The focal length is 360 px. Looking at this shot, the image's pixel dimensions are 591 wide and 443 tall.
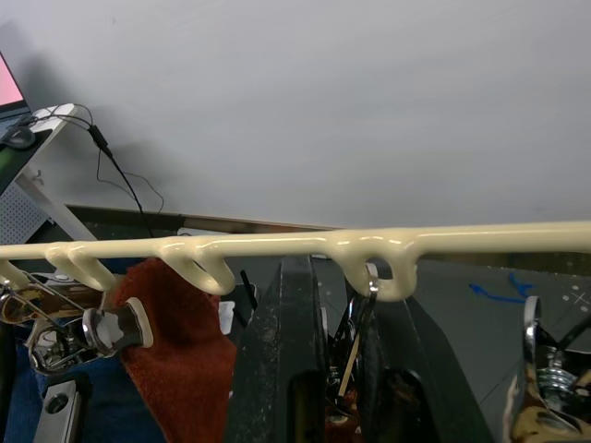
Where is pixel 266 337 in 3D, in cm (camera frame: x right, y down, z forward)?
(-0.5, 2.1, 6.5)

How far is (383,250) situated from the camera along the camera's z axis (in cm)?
6.7

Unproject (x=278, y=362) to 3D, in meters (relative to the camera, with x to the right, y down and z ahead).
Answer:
(-0.003, 0.024, 0.061)

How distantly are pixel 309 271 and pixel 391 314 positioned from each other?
19 millimetres

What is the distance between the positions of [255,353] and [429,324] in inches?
1.33

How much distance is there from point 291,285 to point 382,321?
0.064 feet

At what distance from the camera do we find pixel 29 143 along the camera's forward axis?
0.891 m

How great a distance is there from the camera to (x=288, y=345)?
6.3cm

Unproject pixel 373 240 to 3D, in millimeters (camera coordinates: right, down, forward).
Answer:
(14, 4, 68)

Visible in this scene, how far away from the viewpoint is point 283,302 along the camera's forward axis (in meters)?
0.071

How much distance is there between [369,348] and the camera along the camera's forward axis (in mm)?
70

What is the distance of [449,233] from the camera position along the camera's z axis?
0.218 ft

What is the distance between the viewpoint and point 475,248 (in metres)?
0.066

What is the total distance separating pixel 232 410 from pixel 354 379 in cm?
5.6

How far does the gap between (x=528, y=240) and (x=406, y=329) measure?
0.028 m

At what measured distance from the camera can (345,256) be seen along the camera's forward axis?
69mm

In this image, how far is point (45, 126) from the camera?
0.917 meters

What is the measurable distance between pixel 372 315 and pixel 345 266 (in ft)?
0.035
